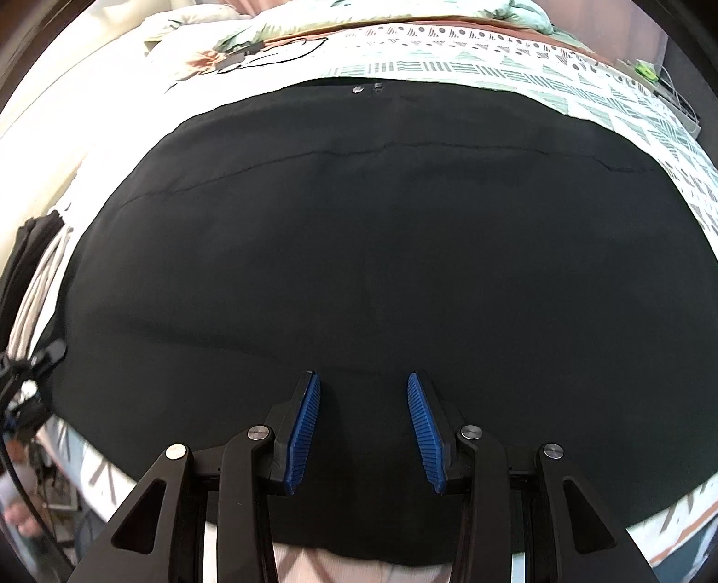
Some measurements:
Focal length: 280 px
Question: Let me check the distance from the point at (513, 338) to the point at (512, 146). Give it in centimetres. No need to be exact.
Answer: ~14 cm

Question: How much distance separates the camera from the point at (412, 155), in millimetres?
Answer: ~172 mm

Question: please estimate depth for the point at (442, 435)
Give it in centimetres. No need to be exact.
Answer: ~7 cm

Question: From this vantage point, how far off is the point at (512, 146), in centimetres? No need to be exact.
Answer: ~17 cm

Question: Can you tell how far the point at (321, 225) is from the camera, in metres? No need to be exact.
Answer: ~0.15 m

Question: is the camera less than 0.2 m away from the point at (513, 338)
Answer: yes

